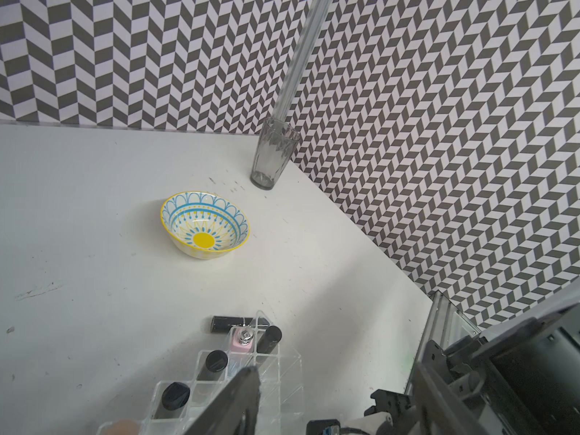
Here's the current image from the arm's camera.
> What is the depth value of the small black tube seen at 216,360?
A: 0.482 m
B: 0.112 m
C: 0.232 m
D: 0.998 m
C
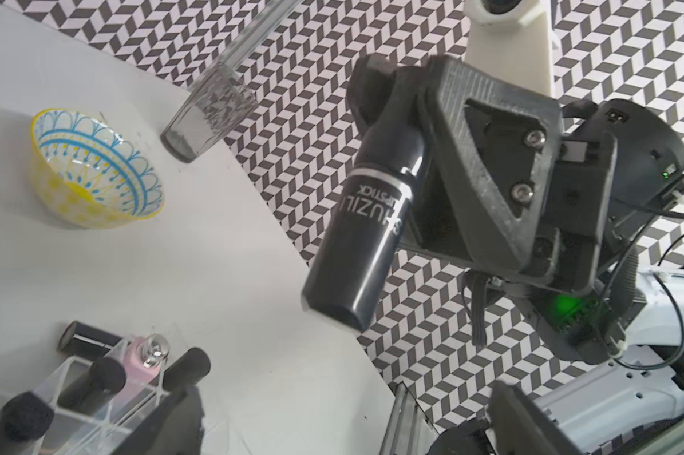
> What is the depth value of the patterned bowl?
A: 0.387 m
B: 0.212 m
A
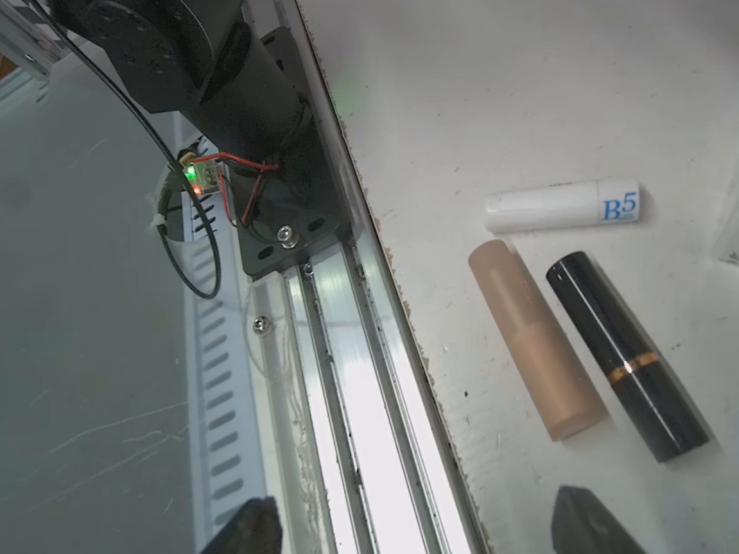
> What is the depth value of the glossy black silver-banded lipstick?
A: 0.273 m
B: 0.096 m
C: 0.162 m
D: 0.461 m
C
